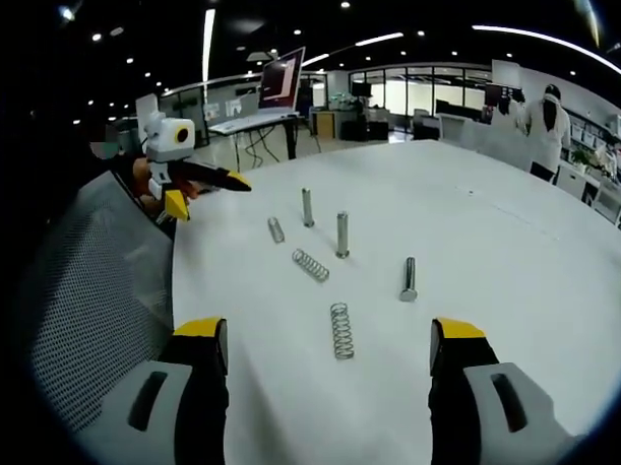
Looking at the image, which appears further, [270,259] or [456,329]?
[270,259]

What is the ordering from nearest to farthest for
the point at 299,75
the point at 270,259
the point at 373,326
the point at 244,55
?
the point at 373,326
the point at 270,259
the point at 299,75
the point at 244,55

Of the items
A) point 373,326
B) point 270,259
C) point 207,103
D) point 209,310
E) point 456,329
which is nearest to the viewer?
point 456,329

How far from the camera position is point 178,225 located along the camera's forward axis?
1.228 ft

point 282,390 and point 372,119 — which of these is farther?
point 372,119

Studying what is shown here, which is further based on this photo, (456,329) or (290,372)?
(290,372)

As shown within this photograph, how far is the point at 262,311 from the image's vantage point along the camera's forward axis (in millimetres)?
203

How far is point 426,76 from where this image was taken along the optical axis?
3670 millimetres

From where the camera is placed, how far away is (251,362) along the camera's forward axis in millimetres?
155

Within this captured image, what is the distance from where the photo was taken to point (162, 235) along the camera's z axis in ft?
1.01

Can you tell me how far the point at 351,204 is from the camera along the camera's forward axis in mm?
382

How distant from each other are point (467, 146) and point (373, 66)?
17.849ft

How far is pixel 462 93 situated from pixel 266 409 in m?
5.71

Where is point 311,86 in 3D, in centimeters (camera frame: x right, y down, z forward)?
(-2.1, -387.9, 480.5)

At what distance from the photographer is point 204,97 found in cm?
433.7

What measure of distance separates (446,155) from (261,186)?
0.71m

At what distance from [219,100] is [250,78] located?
1.01 m

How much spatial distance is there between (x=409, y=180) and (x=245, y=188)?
0.39 m

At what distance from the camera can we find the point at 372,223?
0.32 metres

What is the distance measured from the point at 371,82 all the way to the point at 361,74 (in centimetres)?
38.0

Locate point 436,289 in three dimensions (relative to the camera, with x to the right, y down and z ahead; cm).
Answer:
(13.5, 6.3, 19.9)

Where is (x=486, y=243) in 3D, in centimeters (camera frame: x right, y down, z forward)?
(26.7, 1.8, 24.9)

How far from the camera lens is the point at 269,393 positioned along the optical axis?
0.430 feet
